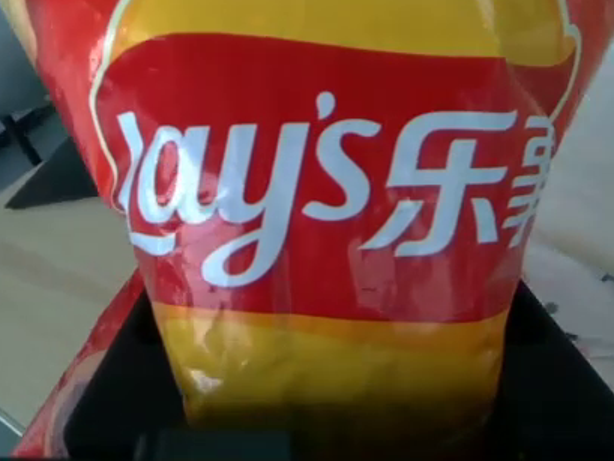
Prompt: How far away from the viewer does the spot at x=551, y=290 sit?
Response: It's about 268 millimetres away.

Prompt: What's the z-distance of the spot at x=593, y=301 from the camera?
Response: The spot at x=593, y=301 sits about 261 millimetres away.

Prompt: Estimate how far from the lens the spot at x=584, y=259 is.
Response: 267 millimetres from the camera.

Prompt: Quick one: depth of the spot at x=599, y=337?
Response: 251 millimetres, roughly.

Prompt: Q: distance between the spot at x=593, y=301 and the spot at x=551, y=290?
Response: Around 20 millimetres, point to point.

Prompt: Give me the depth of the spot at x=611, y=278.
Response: Depth: 262 millimetres.

